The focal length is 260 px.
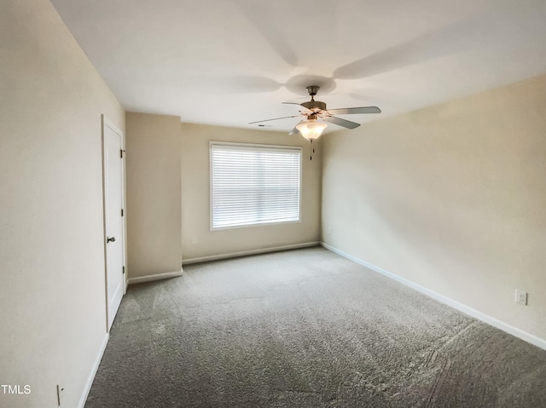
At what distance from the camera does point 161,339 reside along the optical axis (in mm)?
2439

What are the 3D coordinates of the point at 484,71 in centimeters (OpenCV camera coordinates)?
(177, -111, 221)

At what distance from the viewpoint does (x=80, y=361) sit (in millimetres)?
1735

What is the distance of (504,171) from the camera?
2.58m

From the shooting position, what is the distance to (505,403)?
178 centimetres

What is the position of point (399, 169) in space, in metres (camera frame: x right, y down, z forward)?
(1.80, -0.50, 3.75)

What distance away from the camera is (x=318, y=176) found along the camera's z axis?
5531mm

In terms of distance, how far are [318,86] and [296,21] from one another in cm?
102

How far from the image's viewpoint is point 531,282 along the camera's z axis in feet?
8.02

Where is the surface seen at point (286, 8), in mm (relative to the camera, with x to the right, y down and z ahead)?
(71, -1054, 1417)

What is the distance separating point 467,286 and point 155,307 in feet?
11.6

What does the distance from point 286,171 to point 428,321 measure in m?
3.39

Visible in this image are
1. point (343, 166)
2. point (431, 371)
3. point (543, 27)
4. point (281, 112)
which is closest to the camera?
point (543, 27)

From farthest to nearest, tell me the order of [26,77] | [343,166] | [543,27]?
[343,166], [543,27], [26,77]

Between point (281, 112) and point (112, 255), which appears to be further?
point (281, 112)

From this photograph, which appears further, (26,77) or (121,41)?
(121,41)

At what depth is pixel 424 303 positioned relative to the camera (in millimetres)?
3186

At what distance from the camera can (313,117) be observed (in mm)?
2525

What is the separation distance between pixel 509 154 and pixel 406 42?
1.71 meters

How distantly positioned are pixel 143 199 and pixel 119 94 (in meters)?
1.41

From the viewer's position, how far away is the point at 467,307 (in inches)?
117

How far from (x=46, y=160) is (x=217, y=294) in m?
2.51

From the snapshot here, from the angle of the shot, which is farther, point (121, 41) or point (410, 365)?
point (410, 365)
